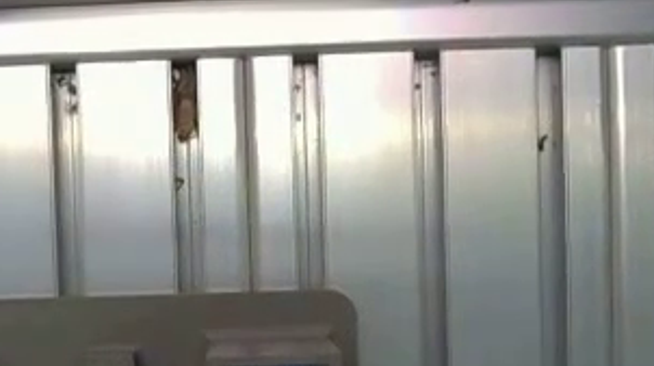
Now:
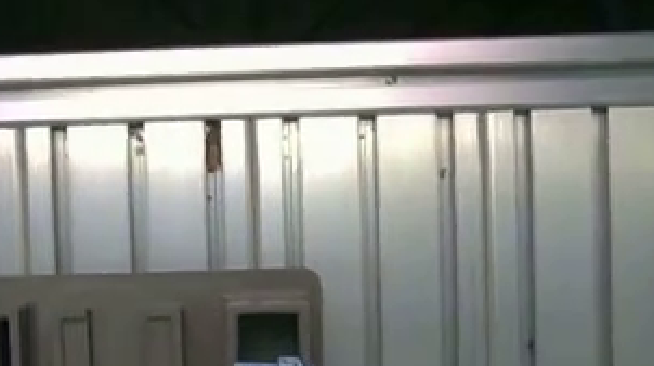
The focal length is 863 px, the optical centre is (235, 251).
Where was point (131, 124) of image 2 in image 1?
[56, 65]
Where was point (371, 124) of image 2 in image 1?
[432, 66]
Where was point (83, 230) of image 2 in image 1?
out of view
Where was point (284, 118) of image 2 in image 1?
[296, 55]
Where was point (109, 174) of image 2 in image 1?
[22, 145]
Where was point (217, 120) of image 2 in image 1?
[192, 58]
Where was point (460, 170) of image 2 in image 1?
[571, 137]
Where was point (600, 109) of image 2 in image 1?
out of view
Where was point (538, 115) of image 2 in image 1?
out of view
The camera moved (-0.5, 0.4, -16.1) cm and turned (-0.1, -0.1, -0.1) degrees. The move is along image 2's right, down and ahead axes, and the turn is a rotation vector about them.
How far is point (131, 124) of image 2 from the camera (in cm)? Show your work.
In image 1: (56, 65)
Lens distortion: small
Without the rotation = (56, 65) rotated by (0.1, 0.1, 0.1) degrees = (58, 63)
Shift in x = 58 - 131 = -73 px
Pixels from centre = 58 - 235 = -177 px
Depth = (focal length × move right - pixels from centre × move ahead) / shift = (863 × (-0.5) - (-177) × (-16.1)) / (-73) = (-431.5 - 2849.7) / (-73) = -3281.2 / (-73) = 44.9 cm
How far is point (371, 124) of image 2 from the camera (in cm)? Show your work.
In image 1: (432, 66)
Lens distortion: small
Without the rotation = (432, 66) rotated by (0.1, 0.1, 0.1) degrees = (434, 65)
Shift in x = 434 - 371 = 63 px
Pixels from centre = 434 - 235 = 199 px
Depth = (focal length × move right - pixels from centre × move ahead) / shift = (863 × (-0.5) - 199 × (-16.1)) / 63 = (-431.5 - (-3203.9)) / 63 = 2772.4 / 63 = 44.0 cm
